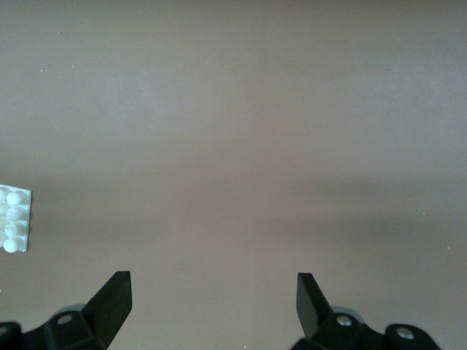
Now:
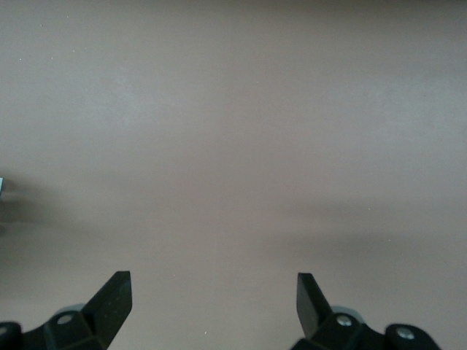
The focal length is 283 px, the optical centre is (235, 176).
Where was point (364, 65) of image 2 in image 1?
[415, 50]
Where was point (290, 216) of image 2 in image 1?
[333, 224]
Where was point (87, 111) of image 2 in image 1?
[111, 121]
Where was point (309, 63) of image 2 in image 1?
[350, 53]
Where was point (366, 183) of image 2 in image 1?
[419, 184]
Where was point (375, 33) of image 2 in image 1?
[429, 11]
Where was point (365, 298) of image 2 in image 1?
[419, 311]
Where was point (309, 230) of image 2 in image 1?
[353, 238]
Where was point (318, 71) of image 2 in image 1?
[361, 62]
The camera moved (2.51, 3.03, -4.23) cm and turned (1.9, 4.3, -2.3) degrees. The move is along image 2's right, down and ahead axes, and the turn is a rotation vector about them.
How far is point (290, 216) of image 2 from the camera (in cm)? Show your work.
Match in image 1: (333, 224)
Lens distortion: small
With the camera's turn undone = (333, 224) rotated by (-1.9, -4.3, 2.3) degrees = (308, 236)
Parallax in y = 236 − 216 = 20 px
Pixels from centre = 236 − 176 = 60 px
Depth = (focal length × move down − pixels from centre × move ahead) / parallax = (283 × 3.03 − 60 × (-4.23)) / 20 = (857.49 − (-253.8)) / 20 = 1111.29 / 20 = 55.6 cm
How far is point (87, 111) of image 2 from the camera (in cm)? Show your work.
Match in image 1: (111, 121)
Lens distortion: small
With the camera's turn undone = (111, 121) rotated by (-1.9, -4.3, 2.3) degrees = (88, 123)
Parallax in y = 123 − 111 = 12 px
Pixels from centre = 123 − 176 = -53 px
Depth = (focal length × move down − pixels from centre × move ahead) / parallax = (283 × 3.03 − (-53) × (-4.23)) / 12 = (857.49 − 224.19) / 12 = 633.3 / 12 = 52.8 cm
